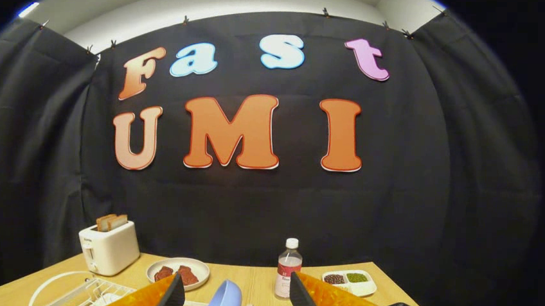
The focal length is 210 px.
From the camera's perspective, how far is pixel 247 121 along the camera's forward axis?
2.392ft

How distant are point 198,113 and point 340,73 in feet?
1.88

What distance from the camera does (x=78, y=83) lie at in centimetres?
72.2

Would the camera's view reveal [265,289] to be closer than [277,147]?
Yes

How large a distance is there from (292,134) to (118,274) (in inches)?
30.66

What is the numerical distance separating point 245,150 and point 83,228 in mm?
911

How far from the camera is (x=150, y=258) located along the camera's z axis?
0.55m

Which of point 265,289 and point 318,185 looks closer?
point 265,289

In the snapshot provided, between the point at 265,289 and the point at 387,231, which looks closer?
the point at 265,289

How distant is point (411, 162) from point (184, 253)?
0.98 meters

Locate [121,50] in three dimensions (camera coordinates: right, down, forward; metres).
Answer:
(-0.796, -0.751, 0.835)

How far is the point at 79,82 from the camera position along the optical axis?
730mm

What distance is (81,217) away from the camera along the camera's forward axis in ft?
2.16

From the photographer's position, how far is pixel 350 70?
74.9 centimetres

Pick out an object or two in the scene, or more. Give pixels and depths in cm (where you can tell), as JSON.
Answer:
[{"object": "desk", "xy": [261, 297], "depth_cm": 40.1}, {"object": "white toaster", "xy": [109, 247], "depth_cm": 39.9}, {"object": "bottle", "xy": [288, 268]}, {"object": "white tray", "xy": [351, 281], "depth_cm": 44.3}]

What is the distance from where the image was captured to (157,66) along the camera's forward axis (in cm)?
79.6

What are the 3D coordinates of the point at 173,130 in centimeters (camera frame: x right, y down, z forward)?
(-37.2, -11.2, 74.2)

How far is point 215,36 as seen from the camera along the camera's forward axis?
80.1cm
